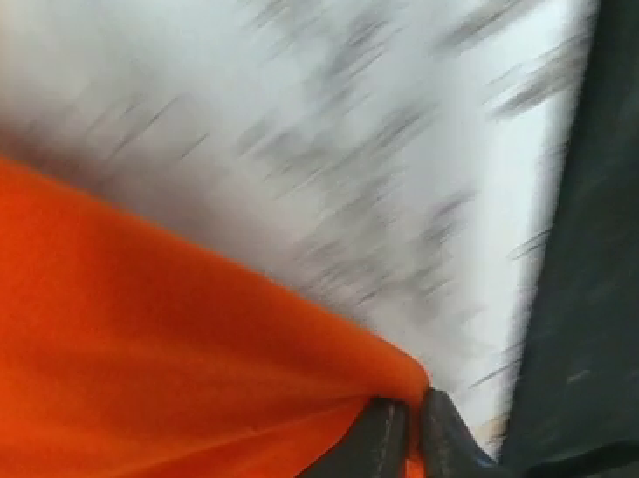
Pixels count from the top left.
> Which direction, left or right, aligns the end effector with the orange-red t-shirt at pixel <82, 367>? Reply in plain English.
In this image, the orange-red t-shirt at pixel <82, 367> sits on the gripper's left.
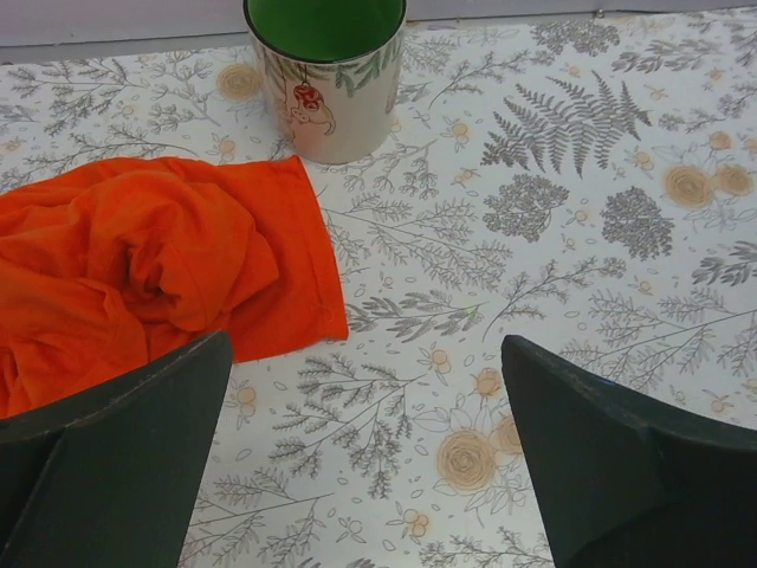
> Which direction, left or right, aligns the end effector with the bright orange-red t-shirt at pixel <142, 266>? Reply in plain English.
In this image, the bright orange-red t-shirt at pixel <142, 266> sits on the gripper's left.
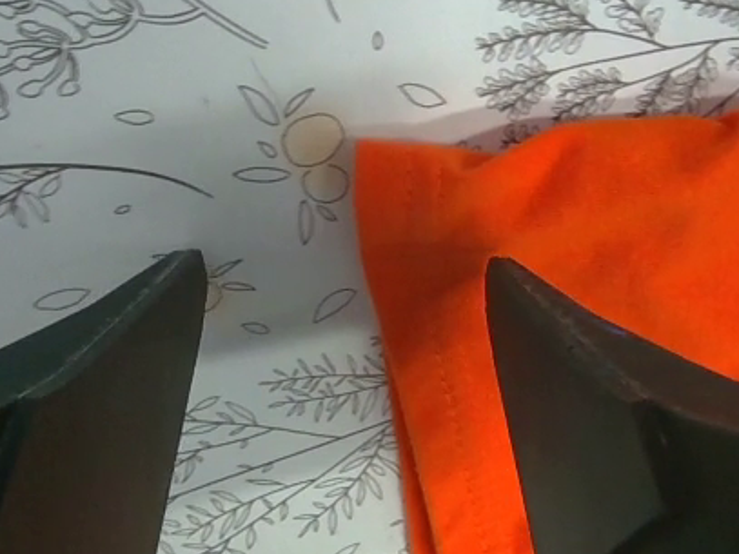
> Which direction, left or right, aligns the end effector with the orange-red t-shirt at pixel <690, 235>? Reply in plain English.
In this image, the orange-red t-shirt at pixel <690, 235> sits on the gripper's right.
